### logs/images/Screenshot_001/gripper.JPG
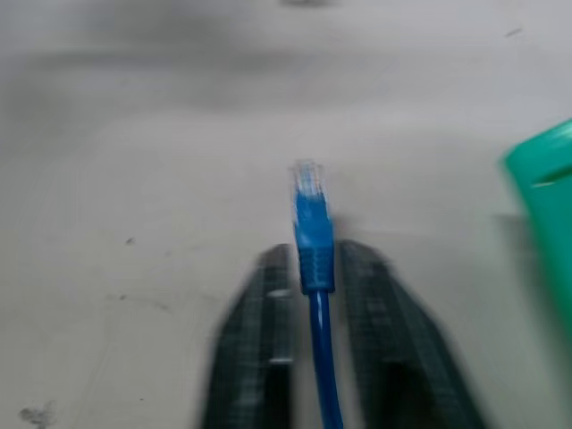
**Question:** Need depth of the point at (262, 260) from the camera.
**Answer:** 9.5 cm

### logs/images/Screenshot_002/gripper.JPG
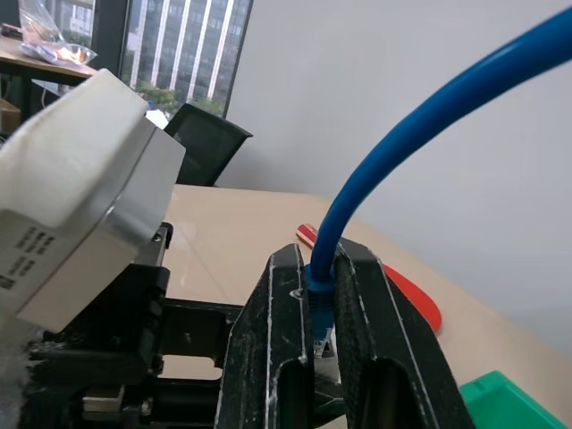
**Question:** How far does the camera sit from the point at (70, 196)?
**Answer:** 6.7 cm

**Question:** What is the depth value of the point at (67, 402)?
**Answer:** 10.1 cm

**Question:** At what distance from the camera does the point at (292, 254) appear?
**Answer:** 8.3 cm

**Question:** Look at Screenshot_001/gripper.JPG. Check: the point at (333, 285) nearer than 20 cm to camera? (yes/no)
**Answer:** yes

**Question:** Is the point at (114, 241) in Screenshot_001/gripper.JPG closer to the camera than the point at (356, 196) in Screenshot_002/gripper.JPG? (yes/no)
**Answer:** no

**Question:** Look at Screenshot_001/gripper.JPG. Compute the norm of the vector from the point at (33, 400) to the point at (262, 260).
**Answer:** 7.2 cm

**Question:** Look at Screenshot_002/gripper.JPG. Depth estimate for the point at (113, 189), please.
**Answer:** 7.4 cm

